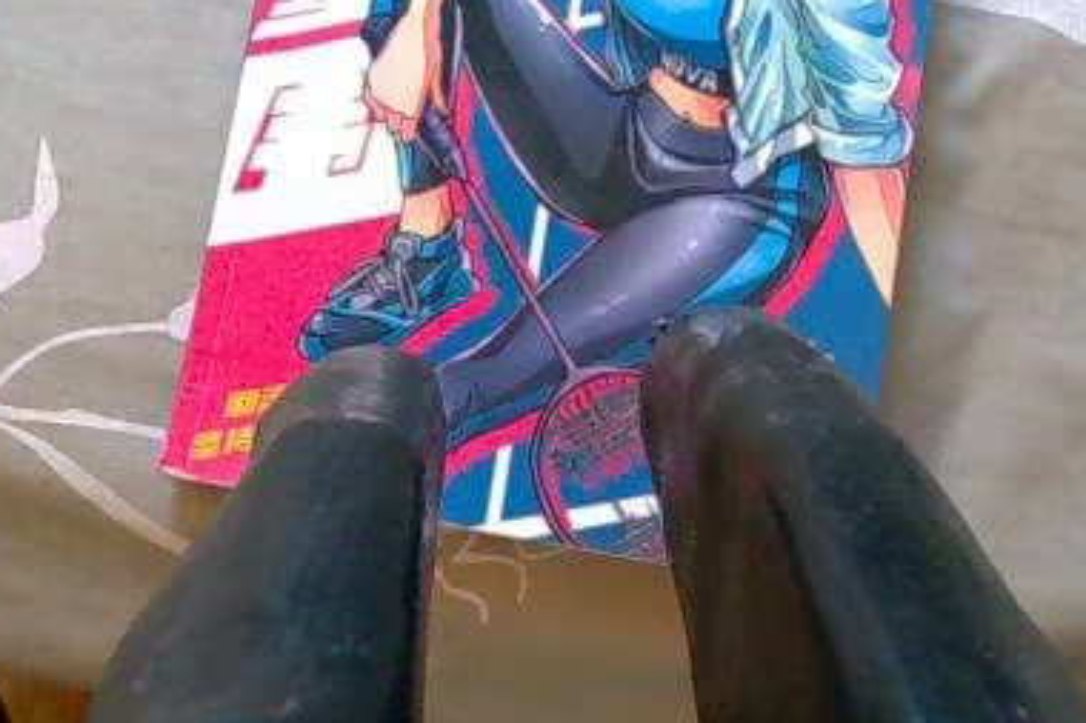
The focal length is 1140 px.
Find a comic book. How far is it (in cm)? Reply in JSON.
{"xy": [581, 75], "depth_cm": 24.0}
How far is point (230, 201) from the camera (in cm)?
24.7
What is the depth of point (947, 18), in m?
0.25
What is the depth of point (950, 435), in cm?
25.0
